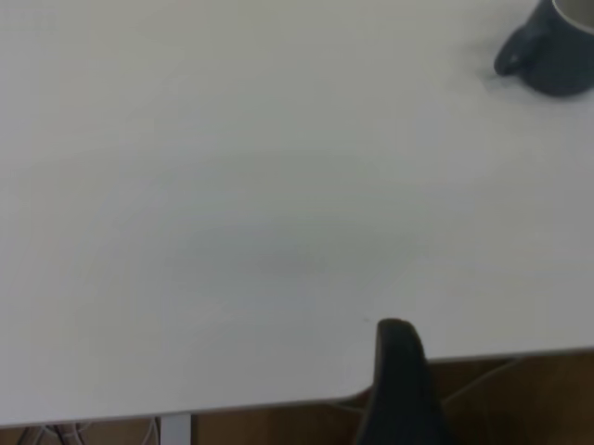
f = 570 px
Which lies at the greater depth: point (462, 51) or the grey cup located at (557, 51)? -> point (462, 51)
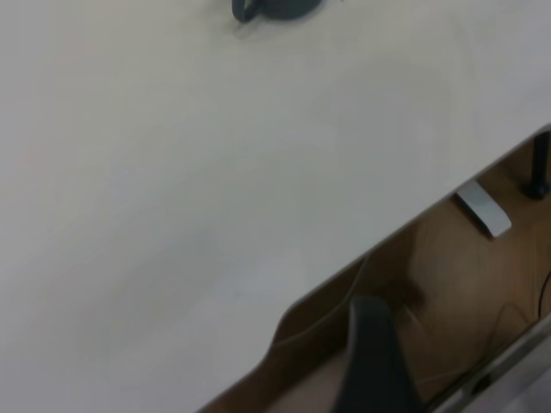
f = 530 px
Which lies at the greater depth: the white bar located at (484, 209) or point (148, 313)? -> white bar located at (484, 209)
